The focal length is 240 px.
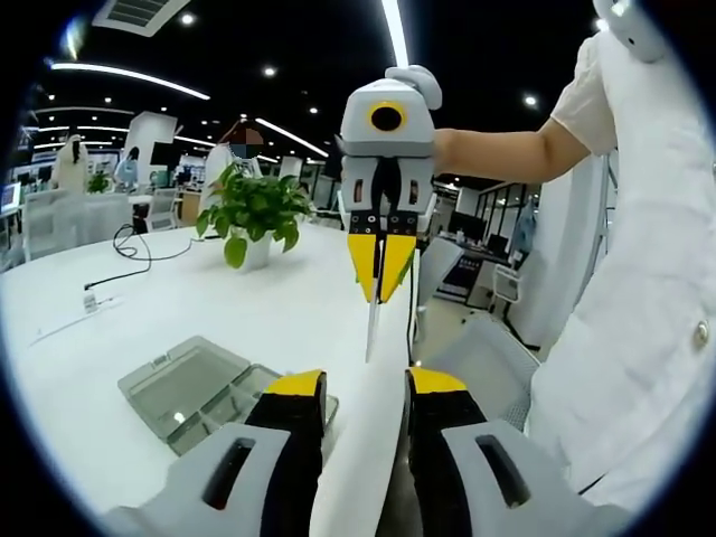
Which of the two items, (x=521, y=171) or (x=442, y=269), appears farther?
(x=442, y=269)

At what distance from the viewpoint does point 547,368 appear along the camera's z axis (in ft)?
0.460

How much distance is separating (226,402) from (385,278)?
225 mm

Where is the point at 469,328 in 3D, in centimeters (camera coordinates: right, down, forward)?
(15.4, 8.8, 30.9)

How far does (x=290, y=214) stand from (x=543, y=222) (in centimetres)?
266.6

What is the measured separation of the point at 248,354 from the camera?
1.072 ft

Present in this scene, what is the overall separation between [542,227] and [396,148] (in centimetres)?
276.6

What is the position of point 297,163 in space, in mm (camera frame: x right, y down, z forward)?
(-1581, -2484, 5108)

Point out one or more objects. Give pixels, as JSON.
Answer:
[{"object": "thin pale strip", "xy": [376, 332]}]

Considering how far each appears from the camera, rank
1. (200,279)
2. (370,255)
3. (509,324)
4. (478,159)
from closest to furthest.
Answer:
(370,255), (478,159), (200,279), (509,324)

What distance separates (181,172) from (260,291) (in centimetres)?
535.5

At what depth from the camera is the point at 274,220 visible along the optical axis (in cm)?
63.4

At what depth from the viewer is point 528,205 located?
2330mm

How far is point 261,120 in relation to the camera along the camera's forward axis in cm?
410.2

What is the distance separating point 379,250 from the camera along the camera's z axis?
0.547ft

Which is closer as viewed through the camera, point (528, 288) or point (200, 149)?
point (528, 288)

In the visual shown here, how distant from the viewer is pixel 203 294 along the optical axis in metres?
0.452

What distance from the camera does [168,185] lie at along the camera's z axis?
2.519 m
